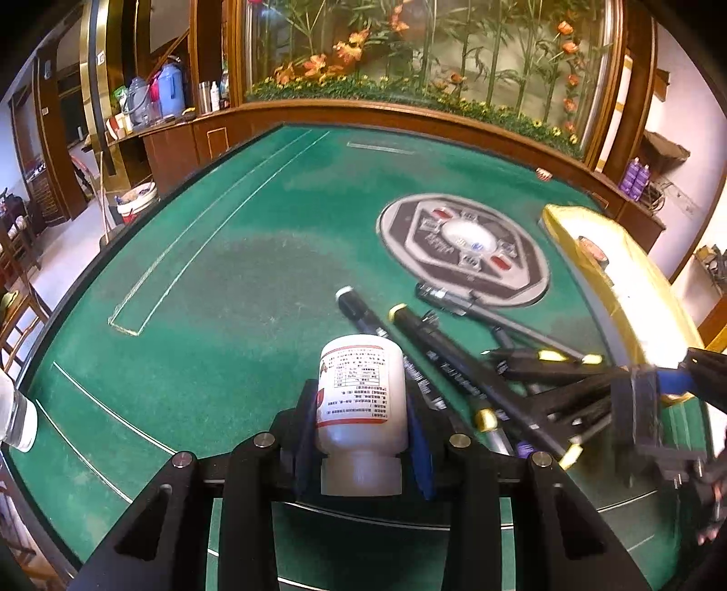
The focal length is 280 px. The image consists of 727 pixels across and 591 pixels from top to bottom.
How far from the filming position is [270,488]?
64 mm

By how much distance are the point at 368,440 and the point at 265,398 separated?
9.0cm

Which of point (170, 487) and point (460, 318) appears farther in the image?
point (460, 318)

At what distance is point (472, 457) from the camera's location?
67 mm

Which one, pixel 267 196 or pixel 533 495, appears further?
pixel 267 196

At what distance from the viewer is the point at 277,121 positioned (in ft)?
3.467

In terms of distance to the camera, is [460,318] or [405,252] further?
[405,252]

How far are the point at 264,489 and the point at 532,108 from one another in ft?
5.103

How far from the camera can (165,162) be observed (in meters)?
1.112

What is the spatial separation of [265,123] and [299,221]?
1.215 metres

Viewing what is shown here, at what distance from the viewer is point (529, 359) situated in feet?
0.508

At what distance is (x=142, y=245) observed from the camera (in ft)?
0.794

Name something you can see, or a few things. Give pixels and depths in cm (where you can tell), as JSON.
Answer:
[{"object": "wooden counter", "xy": [154, 132], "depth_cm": 95.1}, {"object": "big glass display", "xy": [432, 49]}]

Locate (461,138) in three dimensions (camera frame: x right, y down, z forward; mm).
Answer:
(453, -777, 997)

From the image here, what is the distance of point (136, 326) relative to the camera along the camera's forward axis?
175 mm

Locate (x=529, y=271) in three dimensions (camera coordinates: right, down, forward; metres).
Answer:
(0.175, -0.044, 0.247)

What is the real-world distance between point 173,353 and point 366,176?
324mm

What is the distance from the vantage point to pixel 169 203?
0.300 meters
